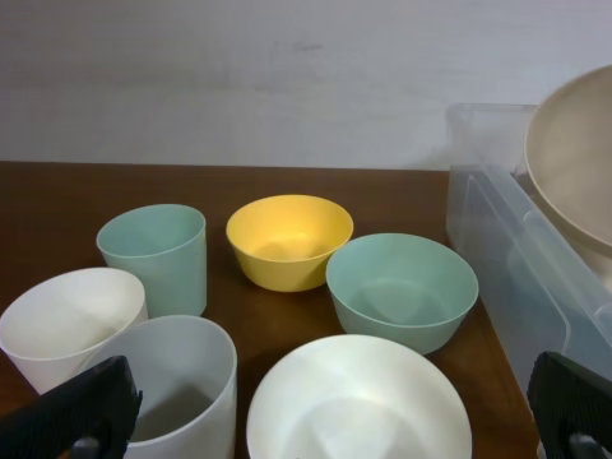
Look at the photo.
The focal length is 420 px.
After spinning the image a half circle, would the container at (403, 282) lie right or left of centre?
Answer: Left
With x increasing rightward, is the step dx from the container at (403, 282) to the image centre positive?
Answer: No
